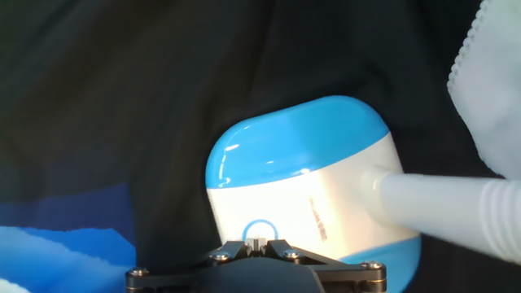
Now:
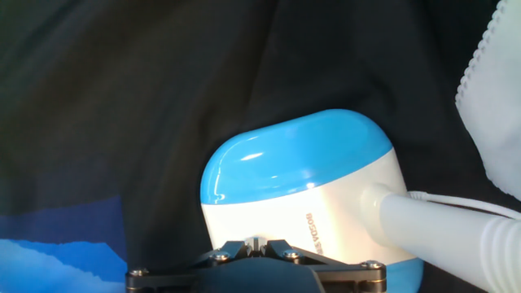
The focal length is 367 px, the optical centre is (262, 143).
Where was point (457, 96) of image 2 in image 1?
[448, 83]
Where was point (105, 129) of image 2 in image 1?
[110, 117]
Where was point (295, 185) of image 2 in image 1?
[297, 168]
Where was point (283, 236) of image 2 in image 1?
[286, 221]
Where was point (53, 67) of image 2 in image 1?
[57, 56]
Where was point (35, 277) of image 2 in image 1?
[42, 265]
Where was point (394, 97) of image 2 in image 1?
[390, 84]
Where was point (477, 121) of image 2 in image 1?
[468, 106]
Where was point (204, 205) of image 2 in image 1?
[210, 189]
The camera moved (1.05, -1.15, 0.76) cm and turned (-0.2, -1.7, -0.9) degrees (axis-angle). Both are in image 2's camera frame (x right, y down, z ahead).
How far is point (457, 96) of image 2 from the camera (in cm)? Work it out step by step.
In image 1: (448, 83)
Lens distortion: small
With the camera's turn undone = (448, 83) rotated by (0.2, 1.7, 0.9) degrees = (463, 84)
Parallax in y = 84 − 96 = -12 px
Pixels from centre = 84 − 143 = -59 px
Depth = (focal length × move down − pixels from centre × move ahead) / parallax = (367 × (-1.15) − (-59) × 0.76) / (-12) = (-422.05 − (-44.84)) / (-12) = -377.21 / (-12) = 31.4 cm
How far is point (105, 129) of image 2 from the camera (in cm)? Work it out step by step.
In image 1: (110, 117)
Lens distortion: small
With the camera's turn undone = (110, 117) rotated by (0.2, 1.7, 0.9) degrees = (123, 114)
Parallax in x = 123 − 105 = 18 px
Pixels from centre = 123 − 262 = -139 px
Depth = (focal length × move right − pixels from centre × move ahead) / parallax = (367 × 1.05 − (-139) × 0.76) / 18 = (385.35 − (-105.64)) / 18 = 490.99 / 18 = 27.3 cm
